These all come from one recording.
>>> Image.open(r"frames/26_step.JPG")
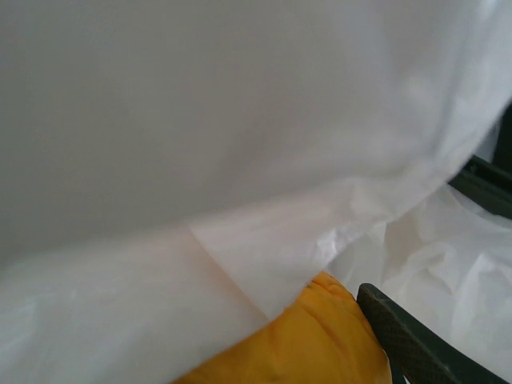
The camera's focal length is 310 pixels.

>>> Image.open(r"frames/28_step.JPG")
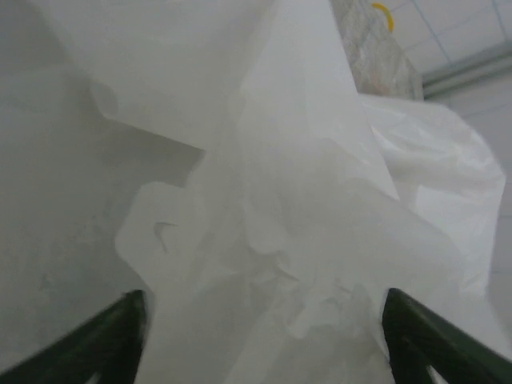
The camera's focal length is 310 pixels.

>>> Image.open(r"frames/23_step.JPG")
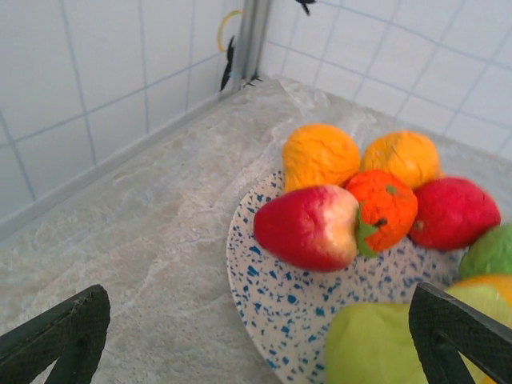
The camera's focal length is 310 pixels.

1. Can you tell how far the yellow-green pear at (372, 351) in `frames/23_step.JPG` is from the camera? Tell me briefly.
Close to 13.5 cm.
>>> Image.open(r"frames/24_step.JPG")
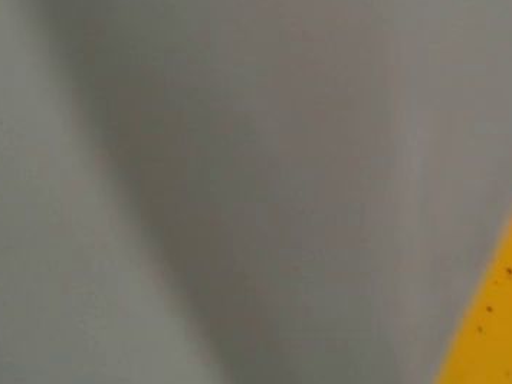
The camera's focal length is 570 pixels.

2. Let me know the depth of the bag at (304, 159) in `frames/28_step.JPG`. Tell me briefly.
Depth: 21.9 cm.
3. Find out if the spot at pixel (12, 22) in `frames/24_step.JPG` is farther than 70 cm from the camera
no
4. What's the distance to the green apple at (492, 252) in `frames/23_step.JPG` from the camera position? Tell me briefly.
About 20.8 cm from the camera.
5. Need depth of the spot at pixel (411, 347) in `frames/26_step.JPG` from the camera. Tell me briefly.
6.1 cm or so.
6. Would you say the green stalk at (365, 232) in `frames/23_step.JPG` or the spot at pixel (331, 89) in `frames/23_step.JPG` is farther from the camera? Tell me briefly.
The spot at pixel (331, 89) in `frames/23_step.JPG`.
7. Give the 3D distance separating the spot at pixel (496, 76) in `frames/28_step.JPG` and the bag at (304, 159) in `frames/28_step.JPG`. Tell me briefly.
~41.7 cm
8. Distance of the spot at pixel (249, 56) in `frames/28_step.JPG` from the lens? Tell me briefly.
Depth: 19.6 cm.
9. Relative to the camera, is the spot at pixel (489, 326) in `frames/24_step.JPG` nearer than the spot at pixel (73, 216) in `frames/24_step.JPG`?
yes
